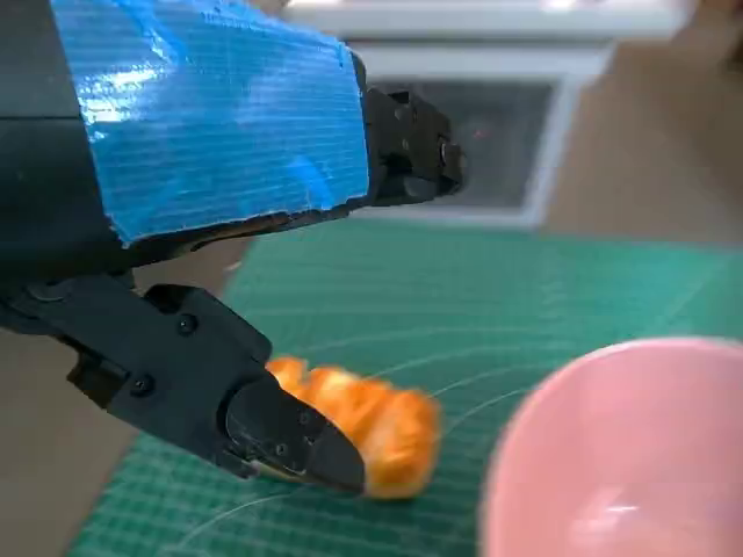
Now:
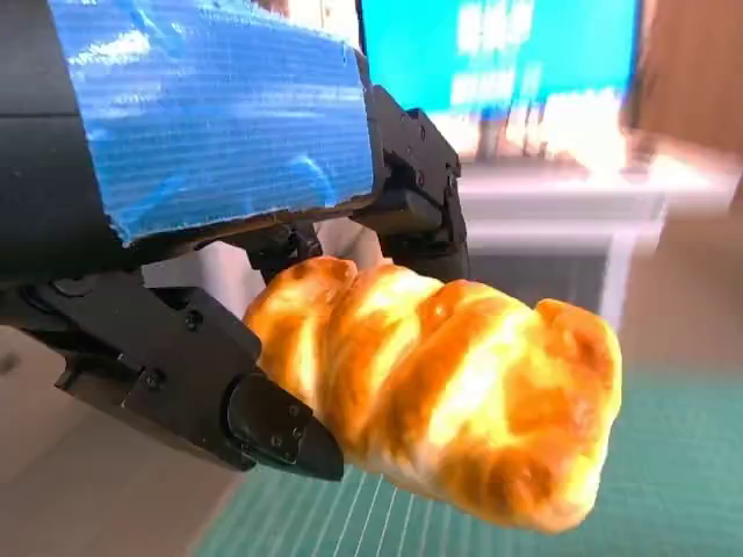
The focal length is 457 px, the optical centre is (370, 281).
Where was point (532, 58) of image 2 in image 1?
out of view
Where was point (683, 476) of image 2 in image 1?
[536, 322]
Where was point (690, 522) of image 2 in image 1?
[528, 355]
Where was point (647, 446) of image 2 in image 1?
[519, 300]
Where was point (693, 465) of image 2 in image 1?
[547, 314]
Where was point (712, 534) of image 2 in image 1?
[539, 361]
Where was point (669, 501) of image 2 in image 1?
[520, 341]
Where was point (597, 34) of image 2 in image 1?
out of view
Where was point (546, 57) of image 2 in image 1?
out of view
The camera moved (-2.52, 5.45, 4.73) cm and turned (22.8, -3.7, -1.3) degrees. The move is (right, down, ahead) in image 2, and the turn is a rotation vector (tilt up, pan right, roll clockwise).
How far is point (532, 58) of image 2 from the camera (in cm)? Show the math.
Same point in image 1: out of view, so can't triangulate
Estimated depth ≈ 93.7 cm
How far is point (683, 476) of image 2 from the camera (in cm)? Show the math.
Same point in image 1: (536, 322)
Lens distortion: small
Without the rotation = (536, 322) rotated by (-22.8, 3.7, 1.3) degrees = (592, 533)
Disparity in x = 592 − 683 = -91 px
Pixels from centre = 592 − 370 = 222 px
Depth = (focal length × move right − pixels from centre × move ahead) ÷ disparity = (457 × (-2.52) − 222 × 4.73) ÷ (-91) = (-1151.64 − 1050.06) ÷ (-91) = -2201.7 ÷ (-91) = 24.2 cm
